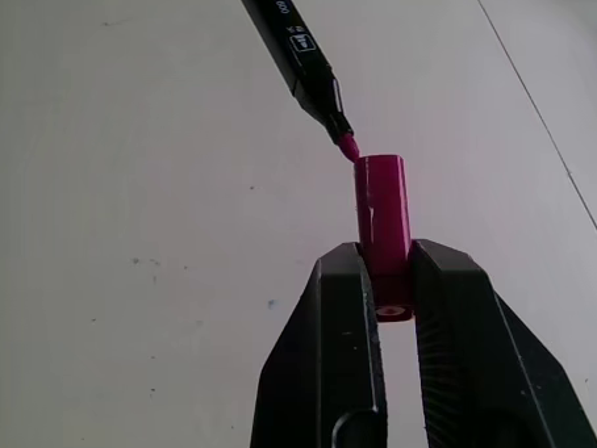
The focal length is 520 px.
Question: For this image, determine the depth of the cap at (383,206).
[A] 4 inches
[B] 7 inches
[C] 1 inch
[D] 2 inches
Answer: [A]

Question: How far off is point (463,11) from the cap at (383,206)?
[A] 21 inches
[B] 12 inches
Answer: [B]

Question: How far off is point (521,113) from whoever took this picture?
[A] 3 inches
[B] 25 inches
[C] 13 inches
[D] 6 inches
Answer: [C]

Question: What's the range from the camera to point (187,403)?
[A] 7 inches
[B] 5 inches
[C] 10 inches
[D] 15 inches
Answer: [A]

Question: At what distance from the camera does point (463,11) appear?
[A] 14 inches
[B] 23 inches
Answer: [A]

Question: What distance separates point (500,104) from the camera?
[A] 13 inches
[B] 21 inches
Answer: [A]

